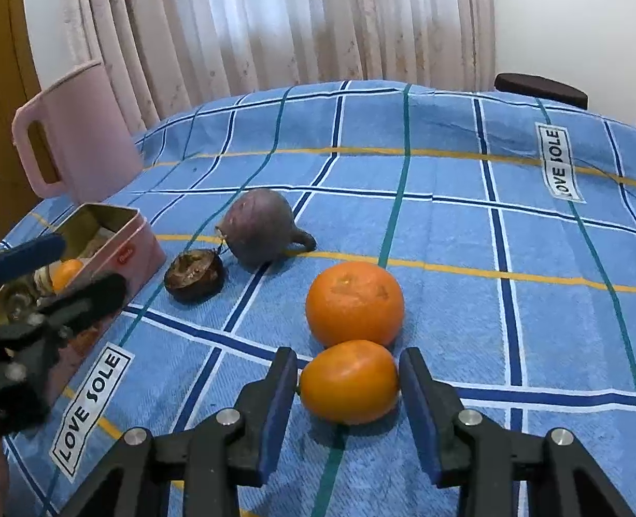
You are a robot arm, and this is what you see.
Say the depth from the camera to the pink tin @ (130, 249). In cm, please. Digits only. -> 21
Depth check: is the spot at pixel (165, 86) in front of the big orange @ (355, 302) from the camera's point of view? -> No
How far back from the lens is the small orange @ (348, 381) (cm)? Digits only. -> 11
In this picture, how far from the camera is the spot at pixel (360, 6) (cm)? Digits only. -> 108
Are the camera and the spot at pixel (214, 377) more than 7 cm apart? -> Yes
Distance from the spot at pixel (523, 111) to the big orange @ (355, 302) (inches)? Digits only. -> 11
